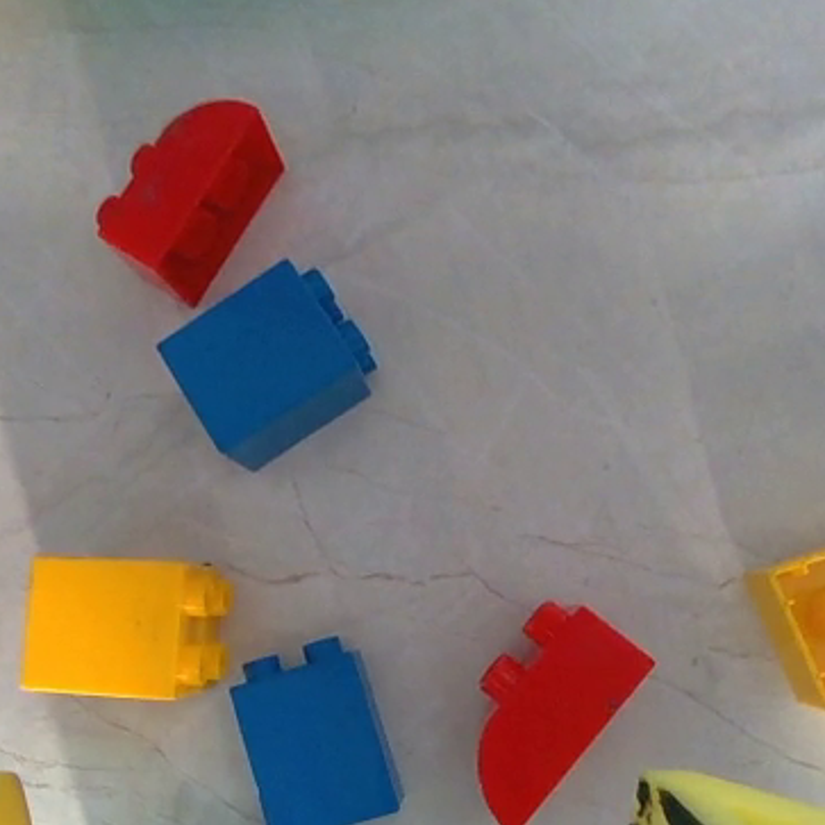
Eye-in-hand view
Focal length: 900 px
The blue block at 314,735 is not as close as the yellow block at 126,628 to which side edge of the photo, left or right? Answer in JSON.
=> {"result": "left"}
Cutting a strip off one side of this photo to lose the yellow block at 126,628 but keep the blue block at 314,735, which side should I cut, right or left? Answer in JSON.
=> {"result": "left"}
